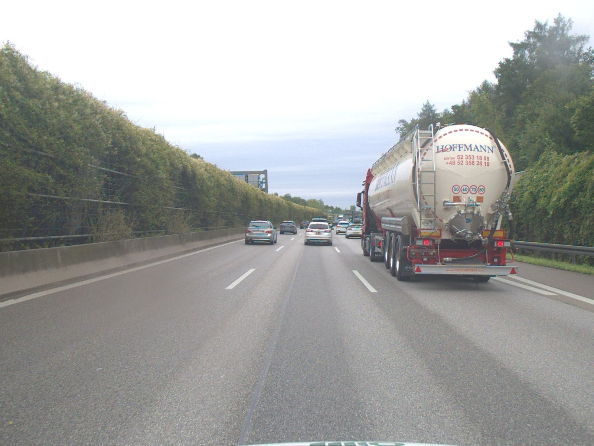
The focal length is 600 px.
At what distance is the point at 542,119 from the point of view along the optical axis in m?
35.0

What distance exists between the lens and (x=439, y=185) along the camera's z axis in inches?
510

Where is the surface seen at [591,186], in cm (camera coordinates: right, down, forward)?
(1151, -137, 2287)

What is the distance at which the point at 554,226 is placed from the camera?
27669 mm

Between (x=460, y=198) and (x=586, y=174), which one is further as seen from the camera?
(x=586, y=174)

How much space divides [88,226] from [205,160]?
65.9 feet

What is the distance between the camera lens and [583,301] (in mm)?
11718

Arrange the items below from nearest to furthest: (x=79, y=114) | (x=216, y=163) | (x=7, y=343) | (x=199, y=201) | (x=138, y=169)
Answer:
(x=7, y=343), (x=79, y=114), (x=138, y=169), (x=199, y=201), (x=216, y=163)

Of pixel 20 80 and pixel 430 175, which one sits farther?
pixel 20 80

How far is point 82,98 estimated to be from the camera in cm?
1772

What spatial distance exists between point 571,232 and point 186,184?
1894 cm

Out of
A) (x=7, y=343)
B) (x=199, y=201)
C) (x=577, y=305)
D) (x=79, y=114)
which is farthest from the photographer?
(x=199, y=201)

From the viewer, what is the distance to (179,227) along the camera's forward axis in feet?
92.0

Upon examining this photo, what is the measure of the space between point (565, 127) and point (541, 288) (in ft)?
62.7

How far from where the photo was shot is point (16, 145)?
13.4 meters

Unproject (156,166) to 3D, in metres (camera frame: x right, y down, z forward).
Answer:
(-5.64, -2.18, 24.46)

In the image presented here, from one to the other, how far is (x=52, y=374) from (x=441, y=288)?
953cm

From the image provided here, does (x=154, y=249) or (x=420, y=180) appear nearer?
(x=420, y=180)

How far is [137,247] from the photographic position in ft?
68.3

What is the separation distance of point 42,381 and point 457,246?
12062 millimetres

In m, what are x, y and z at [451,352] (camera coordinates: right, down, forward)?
(1.81, 1.45, 6.98)

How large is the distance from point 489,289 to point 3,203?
424 inches

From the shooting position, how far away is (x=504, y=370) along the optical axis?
6231 millimetres
